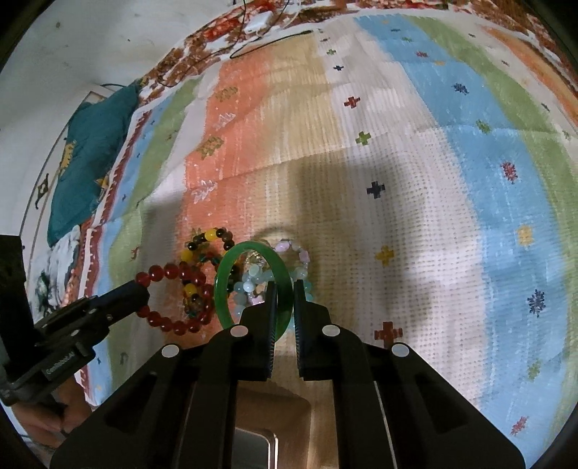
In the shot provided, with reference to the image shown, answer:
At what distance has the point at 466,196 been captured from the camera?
13.5cm

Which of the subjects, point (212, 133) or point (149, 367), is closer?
point (149, 367)

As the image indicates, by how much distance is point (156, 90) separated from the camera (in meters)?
0.534

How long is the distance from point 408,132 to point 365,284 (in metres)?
0.146

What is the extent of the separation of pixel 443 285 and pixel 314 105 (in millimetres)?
231

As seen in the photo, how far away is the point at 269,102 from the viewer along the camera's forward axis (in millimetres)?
265

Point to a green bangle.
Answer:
(252, 284)

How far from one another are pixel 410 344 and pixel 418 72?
298mm

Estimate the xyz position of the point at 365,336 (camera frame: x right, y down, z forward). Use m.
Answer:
(0.055, 0.071, 0.139)

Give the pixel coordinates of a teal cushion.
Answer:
(90,158)

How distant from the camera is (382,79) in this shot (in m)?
0.203

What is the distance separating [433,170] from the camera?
0.152 m

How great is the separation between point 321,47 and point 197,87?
11.70 inches

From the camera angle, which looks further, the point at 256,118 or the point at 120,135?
the point at 120,135

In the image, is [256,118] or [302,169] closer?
[302,169]

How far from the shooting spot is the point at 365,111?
0.199 metres

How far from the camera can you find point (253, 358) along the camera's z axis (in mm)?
67

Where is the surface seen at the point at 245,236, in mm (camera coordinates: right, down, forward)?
(-42, 0, 210)

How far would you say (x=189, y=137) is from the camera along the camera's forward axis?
322mm
